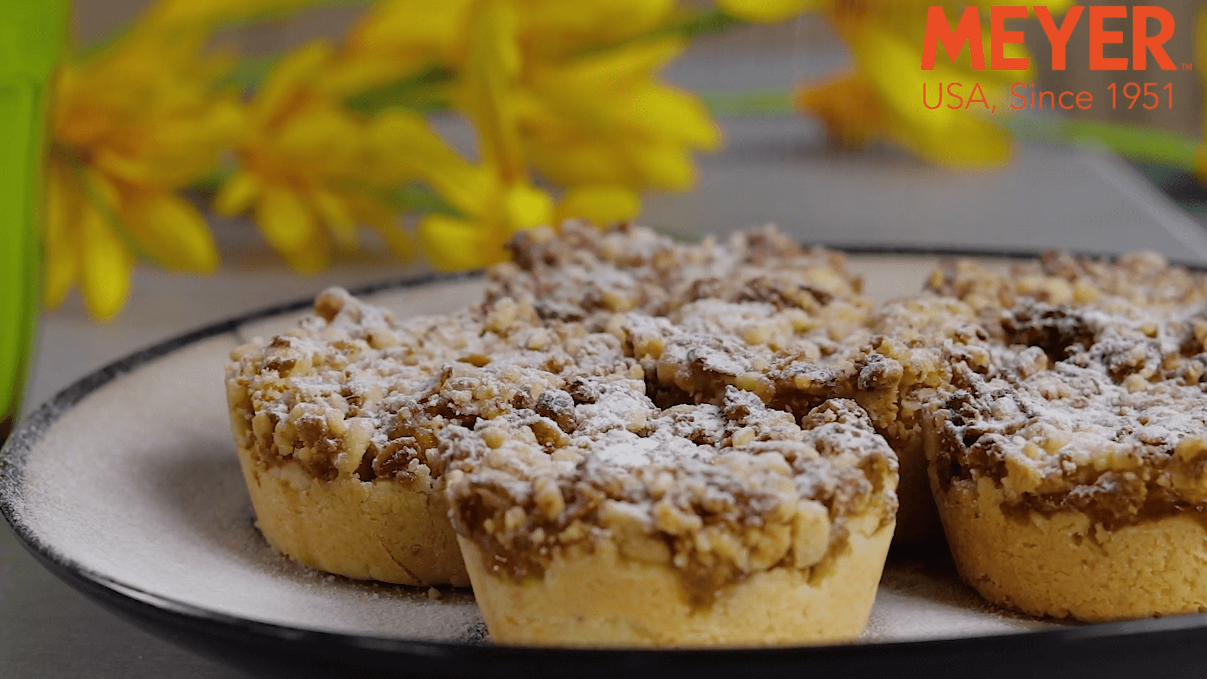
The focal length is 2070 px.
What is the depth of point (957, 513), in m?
0.37
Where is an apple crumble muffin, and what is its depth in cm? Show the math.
Location: (670, 517)
Endpoints: (452, 513), (891, 524)
Size in the image = √((891 − 452)² + (524 − 513)²) = 439 px
Actual size ≈ 7.2 cm
Depth = focal length × actual size / size in the image = 2070 × 7.2 / 439 = 33.9 cm
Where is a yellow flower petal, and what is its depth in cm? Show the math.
Location: (60, 236)
Endpoints: (57, 306), (61, 168)
Size in the image = √((61 − 57)² + (306 − 168)²) = 138 px
Actual size ≈ 3.8 cm
Depth = focal length × actual size / size in the image = 2070 × 3.8 / 138 = 57.0 cm
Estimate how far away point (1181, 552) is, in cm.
35.7
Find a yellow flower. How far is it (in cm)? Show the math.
Location: (132, 163)
Endpoints: (90, 313), (168, 35)
Size in the image = √((168 − 90)² + (313 − 35)²) = 289 px
Actual size ≈ 7.8 cm
Depth = focal length × actual size / size in the image = 2070 × 7.8 / 289 = 55.9 cm
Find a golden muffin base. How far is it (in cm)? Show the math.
Location: (663, 604)
Endpoints: (478, 604), (873, 597)
Size in the image = √((873 − 478)² + (604 − 597)²) = 395 px
Actual size ≈ 6.5 cm
Depth = focal length × actual size / size in the image = 2070 × 6.5 / 395 = 34.1 cm
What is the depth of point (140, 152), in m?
0.56
